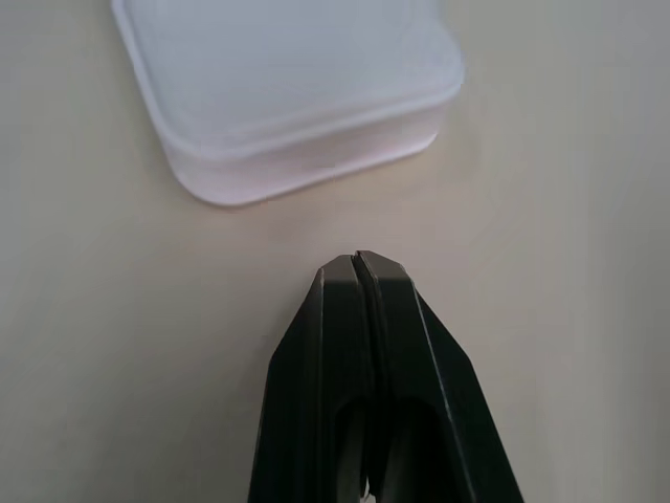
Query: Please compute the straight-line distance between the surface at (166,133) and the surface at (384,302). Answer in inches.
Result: 2.4 inches
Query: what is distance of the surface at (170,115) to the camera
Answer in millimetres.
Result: 91 millimetres
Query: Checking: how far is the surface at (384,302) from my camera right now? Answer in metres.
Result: 0.067 metres
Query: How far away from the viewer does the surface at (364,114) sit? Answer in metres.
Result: 0.097 metres
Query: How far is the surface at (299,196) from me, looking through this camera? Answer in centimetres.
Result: 11.1 centimetres
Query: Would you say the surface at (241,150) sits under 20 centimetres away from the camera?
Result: Yes
